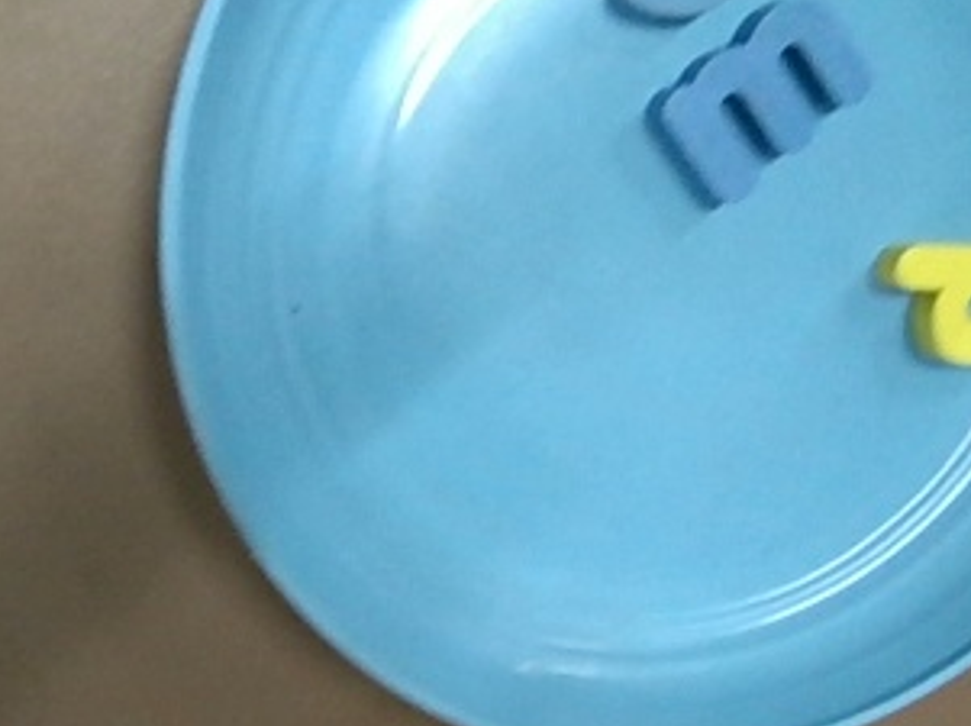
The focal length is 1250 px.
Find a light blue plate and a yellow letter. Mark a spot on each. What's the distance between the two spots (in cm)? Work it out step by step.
Light blue plate: at (372, 475), depth ~ 23.0 cm
Yellow letter: at (969, 301), depth ~ 24.1 cm
Offset in the image plane ~ 12.1 cm
Depth offset = 24.1 - 23.0 = 1.1 cm
Distance = sqrt(offset in the image plane**2 + depth offset**2) = sqrt(12.1**2 + 1.1**2) = 12.1 cm
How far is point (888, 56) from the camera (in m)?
0.229
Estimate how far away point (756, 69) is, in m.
0.220
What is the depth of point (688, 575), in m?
0.247
